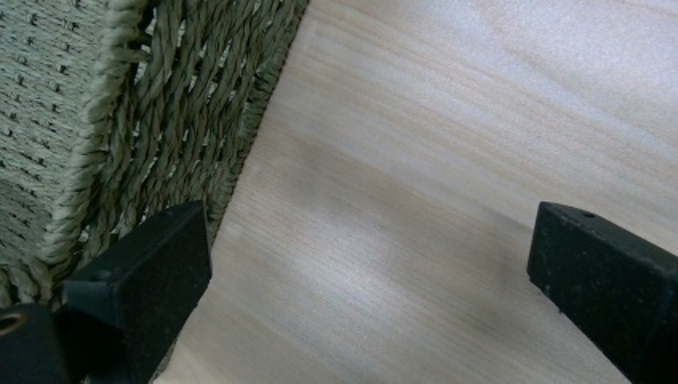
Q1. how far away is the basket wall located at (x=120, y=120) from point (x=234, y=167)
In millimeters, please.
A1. I'd say 61 millimeters.

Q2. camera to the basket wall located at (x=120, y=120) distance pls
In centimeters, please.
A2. It's roughly 8.0 centimeters from the lens.

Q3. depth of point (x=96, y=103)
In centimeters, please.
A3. Somewhere near 7.3 centimeters.

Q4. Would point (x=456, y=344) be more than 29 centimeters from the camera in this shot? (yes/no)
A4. No

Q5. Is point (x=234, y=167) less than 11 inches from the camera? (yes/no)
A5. Yes

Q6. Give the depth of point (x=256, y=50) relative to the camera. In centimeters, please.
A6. It's 11.8 centimeters away.

